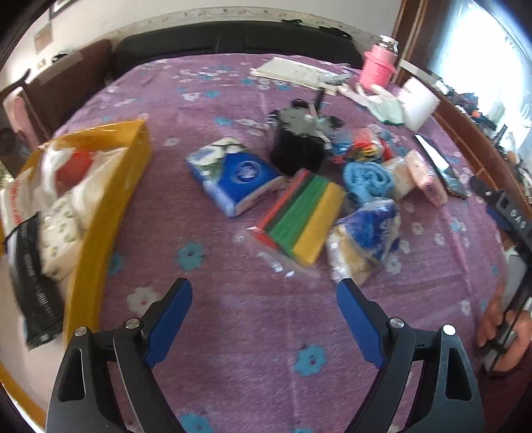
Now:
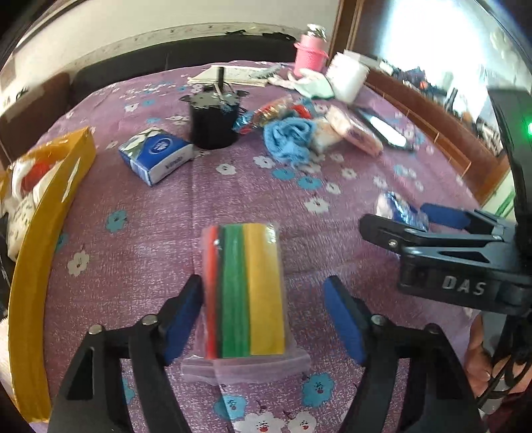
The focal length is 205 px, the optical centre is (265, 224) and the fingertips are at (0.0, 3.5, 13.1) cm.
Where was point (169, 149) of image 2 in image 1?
[258, 179]
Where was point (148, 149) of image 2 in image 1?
[232, 173]
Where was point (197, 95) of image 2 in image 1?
[285, 109]
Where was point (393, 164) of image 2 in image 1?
[450, 217]
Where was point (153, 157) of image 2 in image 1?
[240, 187]
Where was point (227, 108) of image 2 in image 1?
[327, 141]
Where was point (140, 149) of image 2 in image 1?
[220, 169]
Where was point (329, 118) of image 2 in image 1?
[408, 161]
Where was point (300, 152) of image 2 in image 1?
[388, 207]
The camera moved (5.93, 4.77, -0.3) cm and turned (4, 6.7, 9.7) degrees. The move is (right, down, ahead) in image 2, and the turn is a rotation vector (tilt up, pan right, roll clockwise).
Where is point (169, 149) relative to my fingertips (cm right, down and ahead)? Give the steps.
Same point in image 1: (258, 179)
Lens distortion: too large to triangulate
Depth by eye ~ 16.6 cm
Right of the camera ~ -8.9 cm
Down from the camera ~ -7.0 cm
Offset = (right, down, depth) - fingertips = (-8.9, -7.0, 16.6) - (0.0, 3.5, 13.1) = (-8.9, -10.5, 3.5) cm
Between the fingers? no
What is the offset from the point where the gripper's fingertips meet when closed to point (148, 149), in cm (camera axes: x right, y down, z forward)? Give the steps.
Same point in image 1: (232, 173)
Lens distortion: too large to triangulate
Depth by eye ~ 16.4 cm
Right of the camera ~ -11.2 cm
Down from the camera ~ -7.2 cm
Offset = (right, down, depth) - fingertips = (-11.2, -7.2, 16.4) - (0.0, 3.5, 13.1) = (-11.2, -10.7, 3.3) cm
Between the fingers? no
